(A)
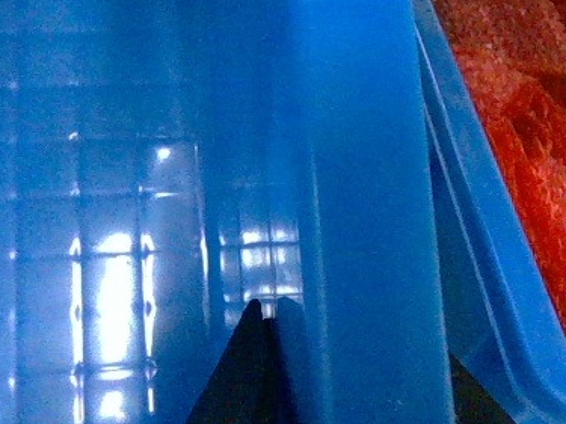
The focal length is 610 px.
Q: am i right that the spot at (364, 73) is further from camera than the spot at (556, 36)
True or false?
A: False
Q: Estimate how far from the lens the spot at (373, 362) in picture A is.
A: 2.6 inches
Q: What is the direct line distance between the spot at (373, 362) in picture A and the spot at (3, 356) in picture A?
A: 6.9 inches
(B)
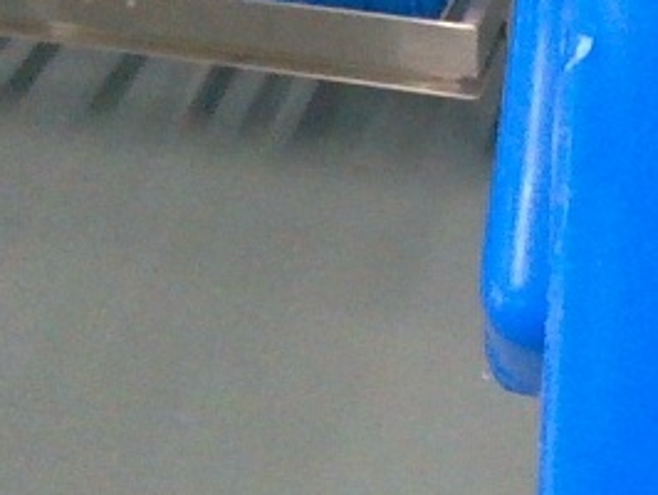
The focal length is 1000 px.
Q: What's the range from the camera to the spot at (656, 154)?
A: 2.5 inches
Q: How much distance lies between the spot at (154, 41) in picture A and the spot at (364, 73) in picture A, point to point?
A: 7.2 inches
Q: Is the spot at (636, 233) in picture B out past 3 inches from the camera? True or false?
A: False
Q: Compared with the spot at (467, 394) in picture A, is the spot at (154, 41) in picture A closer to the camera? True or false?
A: False
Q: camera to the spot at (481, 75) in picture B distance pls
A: 45.8 inches
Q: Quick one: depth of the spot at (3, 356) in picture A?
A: 8.0 inches
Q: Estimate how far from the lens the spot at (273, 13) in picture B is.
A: 51.1 inches
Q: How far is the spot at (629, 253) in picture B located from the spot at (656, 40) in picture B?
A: 0.6 inches
